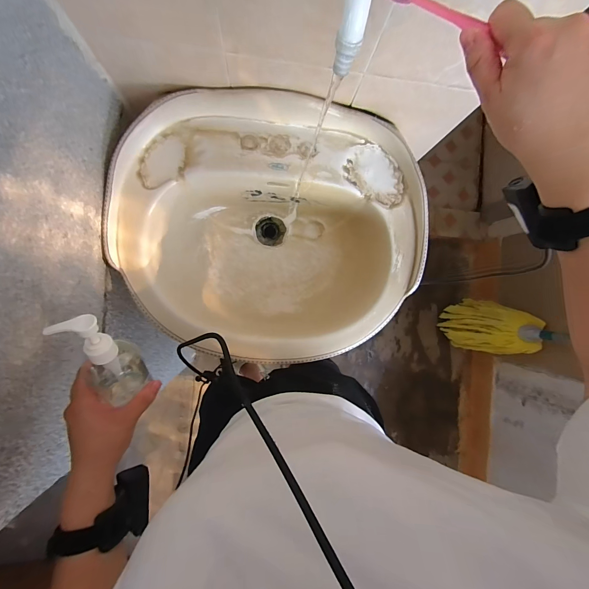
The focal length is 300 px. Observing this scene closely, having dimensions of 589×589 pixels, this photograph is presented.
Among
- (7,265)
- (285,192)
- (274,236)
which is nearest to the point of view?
(7,265)

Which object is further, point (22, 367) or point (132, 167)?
point (132, 167)

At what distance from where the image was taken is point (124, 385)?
36.1 centimetres

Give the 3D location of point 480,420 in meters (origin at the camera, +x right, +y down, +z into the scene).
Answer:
(0.831, 0.563, 1.330)

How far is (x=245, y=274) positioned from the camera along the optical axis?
25.36 inches

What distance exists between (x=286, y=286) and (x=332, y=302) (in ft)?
0.346

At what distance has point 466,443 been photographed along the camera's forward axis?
4.488 ft

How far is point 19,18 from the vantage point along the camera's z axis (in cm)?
31.5

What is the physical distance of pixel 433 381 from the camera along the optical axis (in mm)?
1374

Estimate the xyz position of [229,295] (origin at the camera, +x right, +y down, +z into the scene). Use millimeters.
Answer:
(-134, 1, 616)

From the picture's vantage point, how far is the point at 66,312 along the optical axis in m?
0.418

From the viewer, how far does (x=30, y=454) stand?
0.366 m

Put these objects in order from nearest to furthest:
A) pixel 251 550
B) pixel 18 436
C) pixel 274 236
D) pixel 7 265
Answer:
pixel 251 550 → pixel 7 265 → pixel 18 436 → pixel 274 236

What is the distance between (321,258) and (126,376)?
1.412ft

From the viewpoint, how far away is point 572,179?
0.213 metres

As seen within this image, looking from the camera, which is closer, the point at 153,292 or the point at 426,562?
the point at 426,562

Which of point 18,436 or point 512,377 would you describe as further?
point 512,377

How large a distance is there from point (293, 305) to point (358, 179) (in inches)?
10.86

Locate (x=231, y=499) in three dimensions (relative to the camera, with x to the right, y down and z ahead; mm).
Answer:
(-46, 150, 218)

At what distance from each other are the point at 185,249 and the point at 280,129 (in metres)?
0.286

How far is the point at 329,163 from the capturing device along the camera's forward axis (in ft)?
1.745

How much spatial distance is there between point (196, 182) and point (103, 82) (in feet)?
0.646

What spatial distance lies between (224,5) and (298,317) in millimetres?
479
